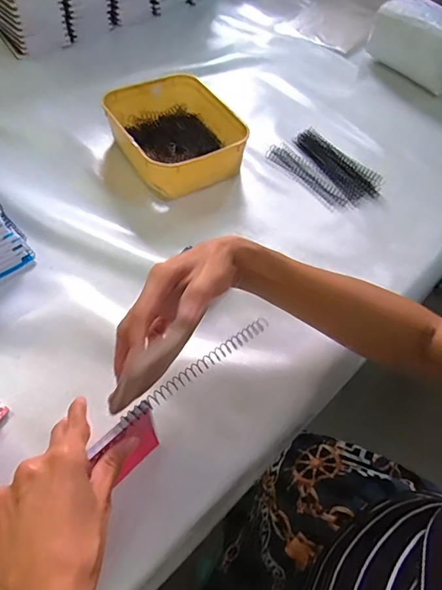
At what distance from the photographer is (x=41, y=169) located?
619 mm

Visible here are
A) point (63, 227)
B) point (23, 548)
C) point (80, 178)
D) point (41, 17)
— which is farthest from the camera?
point (41, 17)

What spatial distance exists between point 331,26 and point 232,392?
2.944ft

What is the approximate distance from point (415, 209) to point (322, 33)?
1.777 ft

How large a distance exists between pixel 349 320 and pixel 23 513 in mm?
304

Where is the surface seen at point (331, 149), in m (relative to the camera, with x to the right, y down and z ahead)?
(0.179, -0.235, 0.667)

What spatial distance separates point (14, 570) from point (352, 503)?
378mm

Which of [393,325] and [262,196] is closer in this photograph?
[393,325]

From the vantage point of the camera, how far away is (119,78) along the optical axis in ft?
3.054

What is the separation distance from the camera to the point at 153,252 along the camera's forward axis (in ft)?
1.795

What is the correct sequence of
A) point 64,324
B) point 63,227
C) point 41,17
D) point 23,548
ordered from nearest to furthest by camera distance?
1. point 23,548
2. point 64,324
3. point 63,227
4. point 41,17

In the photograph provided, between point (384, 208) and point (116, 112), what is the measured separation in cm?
43.1

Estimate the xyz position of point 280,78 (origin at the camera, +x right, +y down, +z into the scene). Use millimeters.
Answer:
(119, -432, 819)

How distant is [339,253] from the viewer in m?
0.568

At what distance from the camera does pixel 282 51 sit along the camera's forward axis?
0.861 m

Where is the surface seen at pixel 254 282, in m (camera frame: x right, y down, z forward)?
(0.034, -0.013, 0.424)

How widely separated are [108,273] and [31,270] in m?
0.093

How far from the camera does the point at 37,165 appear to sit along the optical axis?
62.2 centimetres

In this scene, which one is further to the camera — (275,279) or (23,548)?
(275,279)

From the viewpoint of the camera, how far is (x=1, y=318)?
19.31 inches

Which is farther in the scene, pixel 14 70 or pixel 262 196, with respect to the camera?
pixel 14 70

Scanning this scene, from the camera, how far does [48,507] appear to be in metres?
0.273

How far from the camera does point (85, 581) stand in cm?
25.9
